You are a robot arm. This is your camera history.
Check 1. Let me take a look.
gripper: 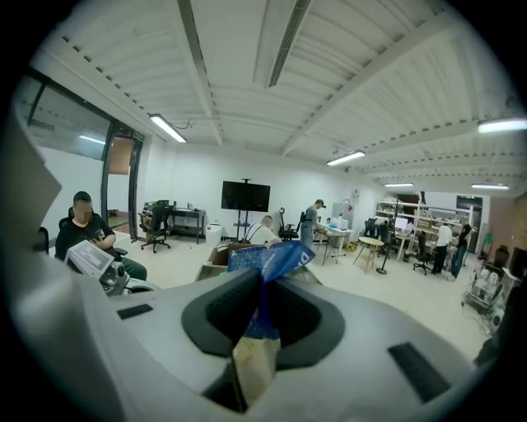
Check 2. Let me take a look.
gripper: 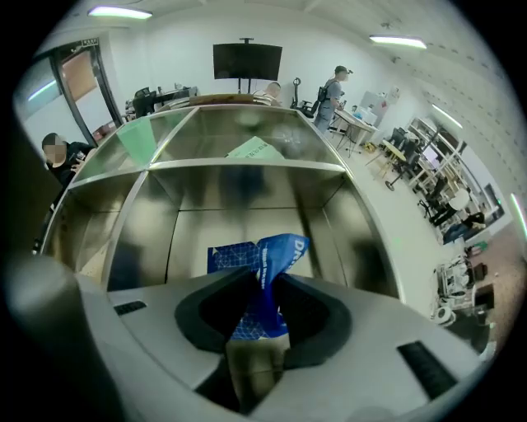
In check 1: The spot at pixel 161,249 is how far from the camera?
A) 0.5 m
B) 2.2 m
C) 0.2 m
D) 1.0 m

B

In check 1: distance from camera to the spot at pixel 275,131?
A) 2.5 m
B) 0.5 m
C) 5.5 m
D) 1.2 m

A

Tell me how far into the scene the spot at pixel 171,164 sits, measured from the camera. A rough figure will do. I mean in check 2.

0.1 m

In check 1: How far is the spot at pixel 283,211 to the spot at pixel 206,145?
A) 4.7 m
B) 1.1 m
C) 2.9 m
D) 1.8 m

C

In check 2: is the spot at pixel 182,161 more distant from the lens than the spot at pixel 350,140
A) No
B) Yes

A

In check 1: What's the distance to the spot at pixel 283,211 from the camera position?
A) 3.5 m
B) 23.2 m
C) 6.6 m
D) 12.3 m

A

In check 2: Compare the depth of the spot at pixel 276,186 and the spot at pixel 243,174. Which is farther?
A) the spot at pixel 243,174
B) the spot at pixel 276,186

B

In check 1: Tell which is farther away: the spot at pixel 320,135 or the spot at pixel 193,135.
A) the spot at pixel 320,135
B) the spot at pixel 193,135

B

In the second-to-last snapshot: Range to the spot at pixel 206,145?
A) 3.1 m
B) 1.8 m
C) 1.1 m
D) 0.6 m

A

